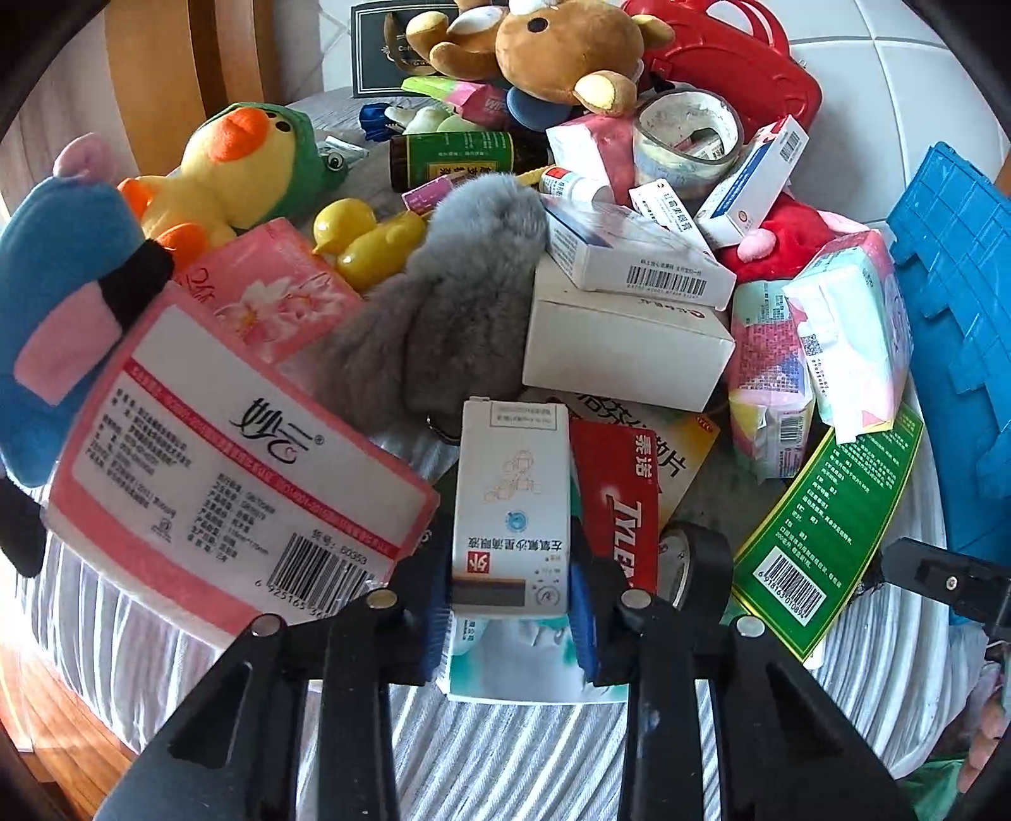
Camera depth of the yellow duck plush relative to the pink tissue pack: farther.
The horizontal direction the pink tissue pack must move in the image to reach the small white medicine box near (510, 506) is right.
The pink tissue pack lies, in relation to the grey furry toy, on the left side of it in the image.
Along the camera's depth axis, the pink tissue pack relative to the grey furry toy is closer.
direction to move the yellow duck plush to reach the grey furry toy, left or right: right
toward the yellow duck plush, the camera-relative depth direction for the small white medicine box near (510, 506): farther
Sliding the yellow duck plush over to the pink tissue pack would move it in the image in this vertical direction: down.
